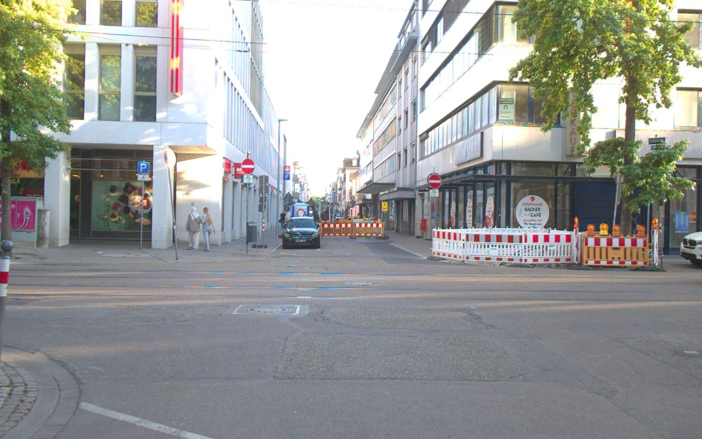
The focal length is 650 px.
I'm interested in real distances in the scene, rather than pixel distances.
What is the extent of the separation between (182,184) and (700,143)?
21.9 m

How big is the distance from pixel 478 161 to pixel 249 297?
18003 millimetres

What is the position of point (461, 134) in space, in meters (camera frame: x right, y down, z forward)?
(5.56, -4.07, 32.43)

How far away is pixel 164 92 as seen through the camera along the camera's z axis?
25.1 metres

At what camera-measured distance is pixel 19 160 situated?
2142 centimetres

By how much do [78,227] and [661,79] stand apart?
23938 millimetres

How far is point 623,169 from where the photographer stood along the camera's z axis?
2149cm

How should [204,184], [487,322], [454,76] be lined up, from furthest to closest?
1. [454,76]
2. [204,184]
3. [487,322]

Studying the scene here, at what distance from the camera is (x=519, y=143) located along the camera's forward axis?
2613cm

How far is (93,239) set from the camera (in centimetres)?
2862

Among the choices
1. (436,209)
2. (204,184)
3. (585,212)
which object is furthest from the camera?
(436,209)

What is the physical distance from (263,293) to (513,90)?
56.4 ft

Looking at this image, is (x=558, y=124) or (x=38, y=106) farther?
(x=558, y=124)

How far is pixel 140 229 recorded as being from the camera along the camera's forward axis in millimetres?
28721

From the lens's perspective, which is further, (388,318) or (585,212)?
(585,212)

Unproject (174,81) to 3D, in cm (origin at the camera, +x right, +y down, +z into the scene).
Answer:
(-654, -490, 2417)

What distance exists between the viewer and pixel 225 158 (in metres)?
30.0

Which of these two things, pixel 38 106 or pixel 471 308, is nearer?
pixel 471 308

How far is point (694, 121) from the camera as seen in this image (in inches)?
1074

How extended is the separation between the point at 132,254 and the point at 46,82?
20.7 ft

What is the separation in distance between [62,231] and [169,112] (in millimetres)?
5946

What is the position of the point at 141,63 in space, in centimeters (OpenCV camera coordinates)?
(-823, -584, 2564)

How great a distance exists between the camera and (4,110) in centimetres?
2130
